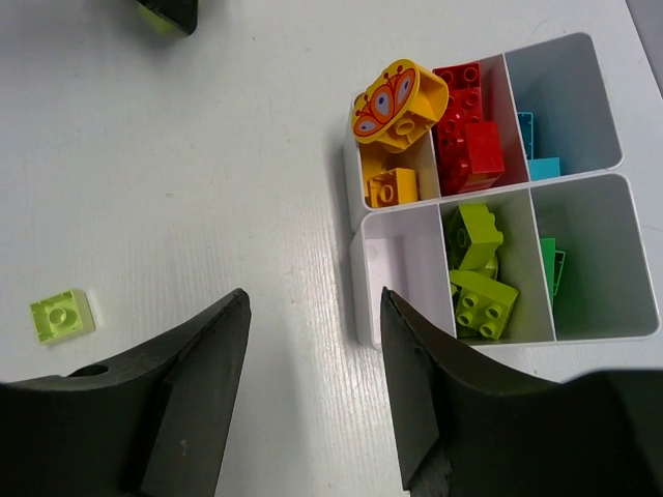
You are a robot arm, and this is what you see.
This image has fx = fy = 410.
| gripper lateral delta to the square lime brick seen at column 60, row 316 | 19.7 centimeters left |
